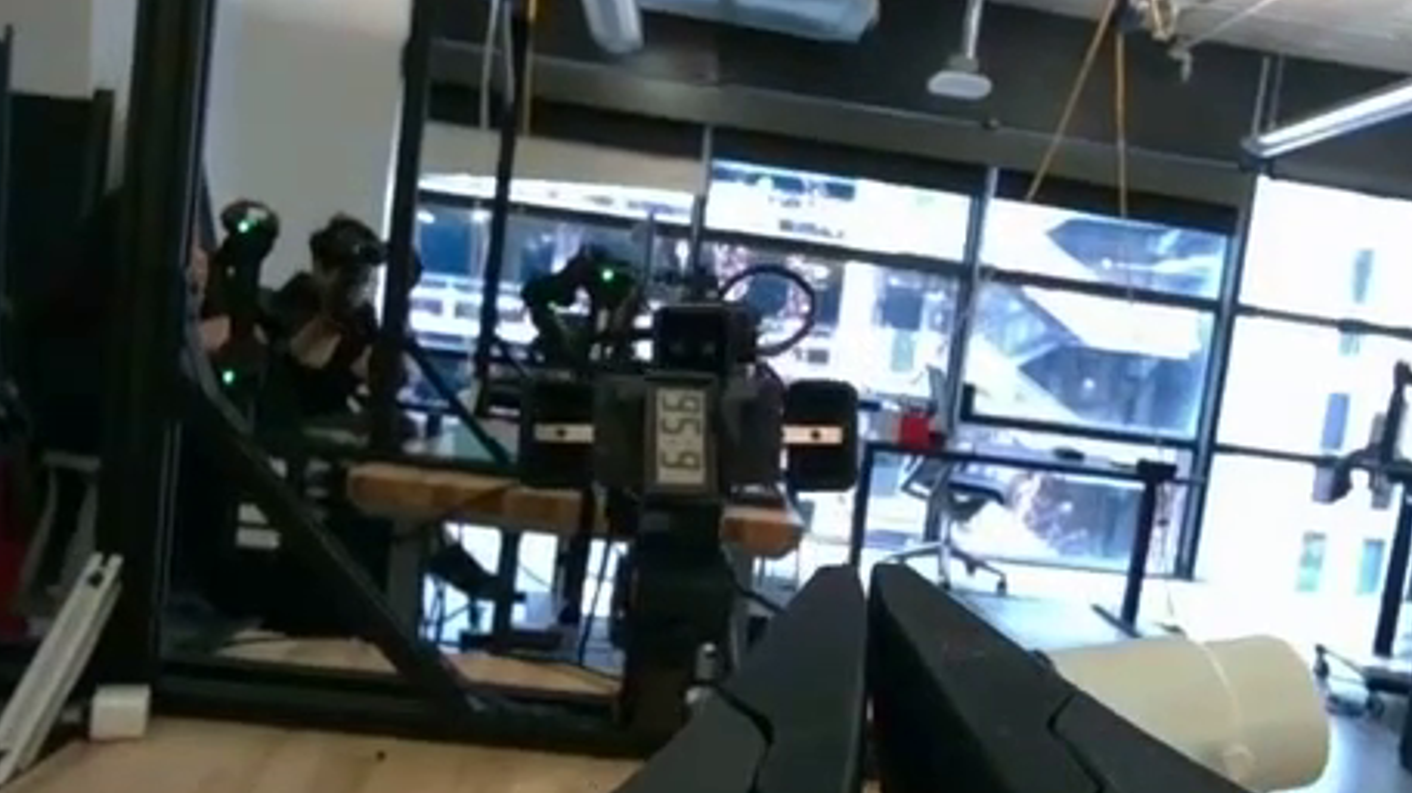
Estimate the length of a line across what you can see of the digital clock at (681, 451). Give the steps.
Real span: about 5.7 cm
Edges: (681, 388), (681, 494)
Span in pixels = 494 - 388 = 106 px
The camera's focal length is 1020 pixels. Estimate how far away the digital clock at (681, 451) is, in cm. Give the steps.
Depth = focal length * real span / span in pixels = 1020 * 5.7 / 106 = 54.8 cm
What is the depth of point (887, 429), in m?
4.437
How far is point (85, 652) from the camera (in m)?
0.638
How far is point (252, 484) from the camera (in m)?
0.669
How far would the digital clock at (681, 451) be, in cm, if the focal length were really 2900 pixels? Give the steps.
Depth = focal length * real span / span in pixels = 2900 * 5.7 / 106 = 155.9 cm
